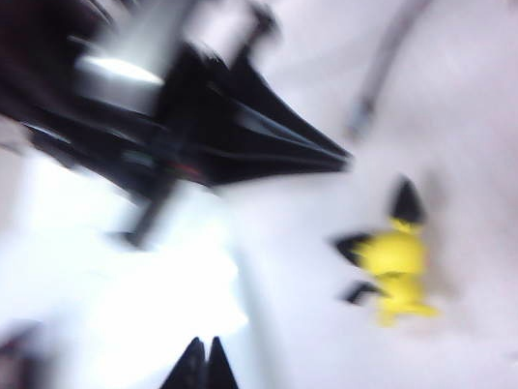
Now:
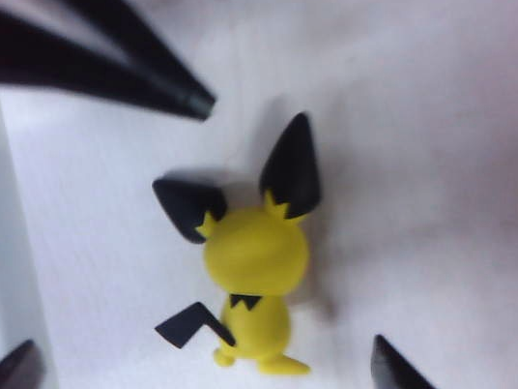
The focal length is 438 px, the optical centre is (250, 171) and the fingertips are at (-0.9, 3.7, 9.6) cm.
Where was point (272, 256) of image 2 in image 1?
[405, 251]
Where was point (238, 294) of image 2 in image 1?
[387, 273]
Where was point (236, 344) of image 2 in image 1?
[391, 297]
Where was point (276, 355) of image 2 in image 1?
[418, 301]
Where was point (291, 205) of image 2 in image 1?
[411, 223]
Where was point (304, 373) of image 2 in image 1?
[437, 316]
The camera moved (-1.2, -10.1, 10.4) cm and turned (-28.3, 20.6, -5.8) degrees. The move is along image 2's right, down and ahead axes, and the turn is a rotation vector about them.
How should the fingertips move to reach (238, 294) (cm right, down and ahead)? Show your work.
Match in image 1: (387, 273)
Lens distortion: small
With the camera's turn undone = (387, 273) rotated by (28.3, -20.6, 5.8) degrees = (223, 55)
Parallax in y = 55 - 294 = -239 px
Pixels from centre = 55 - 171 = -116 px
Depth = (focal length * move down - pixels from centre * move ahead) / parallax = (438 * (-10.1) - (-116) * 10.4) / (-239) = (-4423.8 - (-1206.4)) / (-239) = -3217.4 / (-239) = 13.5 cm
Right of the camera = (x - centre x) * depth / focal length = (238 - 250) * 13.5 / 438 = -0.4 cm
Down from the camera = (y - centre y) * depth / focal length = (294 - 171) * 13.5 / 438 = 3.8 cm
From the fingertips = (right, down, depth) - fingertips = (-0.4, 3.8, 13.5) - (-0.9, 3.7, 9.6) = (0.5, 0.1, 3.9) cm
Between the fingers? no
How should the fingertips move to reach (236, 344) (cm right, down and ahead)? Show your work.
Match in image 1: (391, 297)
Lens distortion: small
With the camera's turn undone = (391, 297) rotated by (28.3, -20.6, 5.8) degrees = (223, 78)
Parallax in y = 78 - 344 = -266 px
Pixels from centre = 78 - 171 = -93 px
Depth = (focal length * move down - pixels from centre * move ahead) / parallax = (438 * (-10.1) - (-93) * 10.4) / (-266) = (-4423.8 - (-967.2)) / (-266) = -3456.6 / (-266) = 13.0 cm
Right of the camera = (x - centre x) * depth / focal length = (236 - 250) * 13.0 / 438 = -0.4 cm
Down from the camera = (y - centre y) * depth / focal length = (344 - 171) * 13.0 / 438 = 5.1 cm
From the fingertips = (right, down, depth) - fingertips = (-0.4, 5.1, 13.0) - (-0.9, 3.7, 9.6) = (0.5, 1.4, 3.4) cm
Between the fingers? no
